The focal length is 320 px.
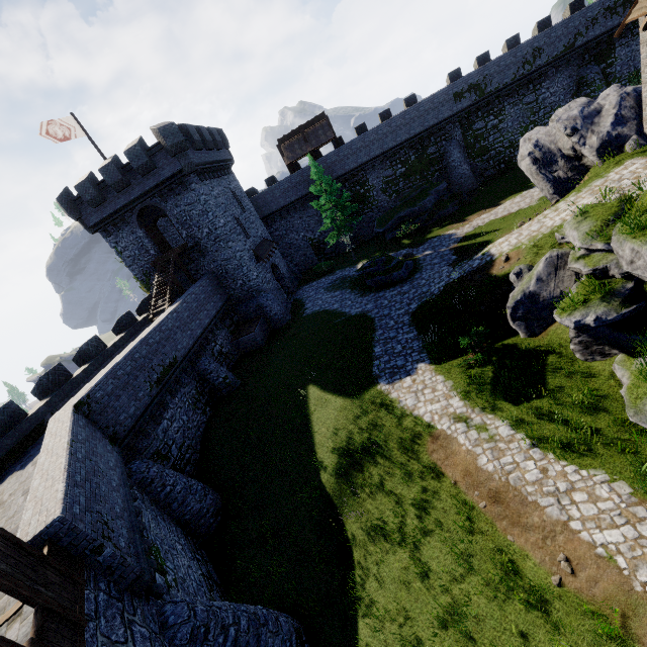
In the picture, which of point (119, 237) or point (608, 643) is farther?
point (119, 237)

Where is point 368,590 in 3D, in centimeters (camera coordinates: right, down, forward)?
(150, 889, 1076)

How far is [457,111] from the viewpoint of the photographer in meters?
32.8

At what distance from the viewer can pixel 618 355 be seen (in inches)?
416

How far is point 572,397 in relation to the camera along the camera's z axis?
10.6m

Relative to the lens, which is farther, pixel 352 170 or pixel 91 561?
pixel 352 170

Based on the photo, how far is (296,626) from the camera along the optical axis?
10484 millimetres

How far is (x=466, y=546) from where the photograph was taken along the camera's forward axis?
31.7 feet

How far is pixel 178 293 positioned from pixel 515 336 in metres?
26.1

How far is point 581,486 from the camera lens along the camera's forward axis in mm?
8570

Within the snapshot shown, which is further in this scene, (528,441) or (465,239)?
(465,239)

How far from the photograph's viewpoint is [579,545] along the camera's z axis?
25.5ft

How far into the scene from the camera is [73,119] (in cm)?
2320

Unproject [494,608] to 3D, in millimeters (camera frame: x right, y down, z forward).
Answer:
(4411, 7326, 8328)

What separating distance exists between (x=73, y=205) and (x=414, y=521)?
102ft

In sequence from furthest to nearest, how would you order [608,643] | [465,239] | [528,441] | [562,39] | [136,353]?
[562,39] > [465,239] > [136,353] > [528,441] > [608,643]

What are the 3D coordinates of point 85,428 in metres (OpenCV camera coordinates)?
(-9.20, 4.05, 12.51)

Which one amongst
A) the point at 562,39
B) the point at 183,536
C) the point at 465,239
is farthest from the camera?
the point at 562,39

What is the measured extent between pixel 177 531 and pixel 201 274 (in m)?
19.7

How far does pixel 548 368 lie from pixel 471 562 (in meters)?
7.08

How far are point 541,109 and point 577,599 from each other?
41.1 m

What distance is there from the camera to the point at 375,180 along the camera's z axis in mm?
36750

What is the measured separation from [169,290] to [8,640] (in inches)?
832
